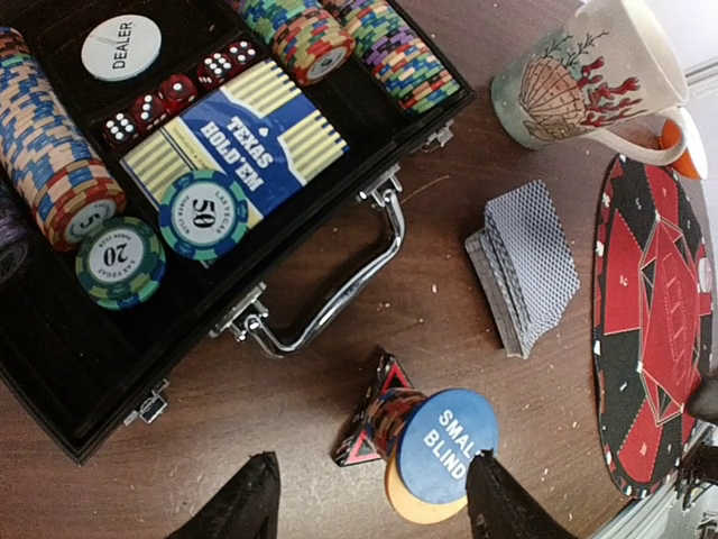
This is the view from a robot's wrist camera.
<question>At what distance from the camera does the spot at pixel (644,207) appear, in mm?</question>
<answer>378 millimeters</answer>
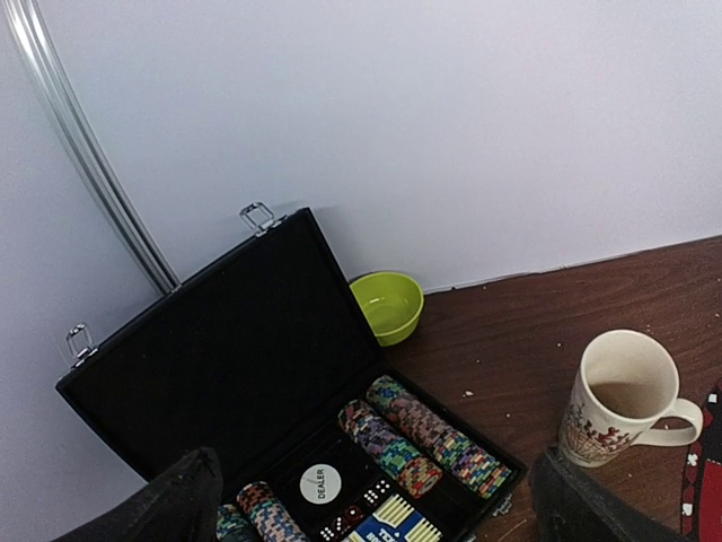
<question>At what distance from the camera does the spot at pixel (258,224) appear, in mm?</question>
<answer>353 millimeters</answer>
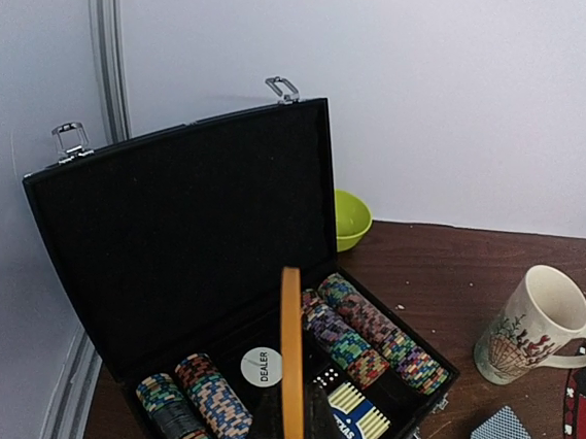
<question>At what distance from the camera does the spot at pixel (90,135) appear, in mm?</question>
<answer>403 millimeters</answer>
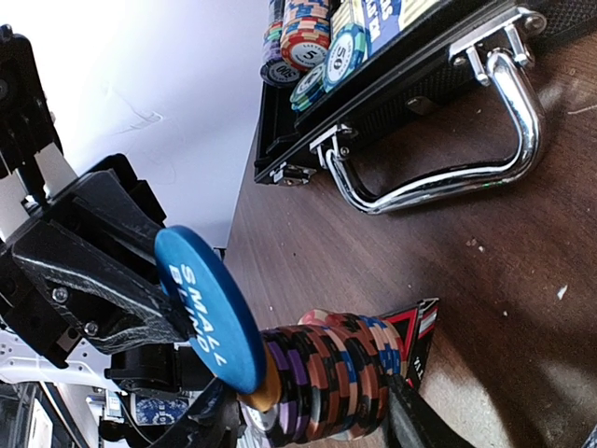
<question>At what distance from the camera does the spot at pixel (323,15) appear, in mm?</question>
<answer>174 millimeters</answer>
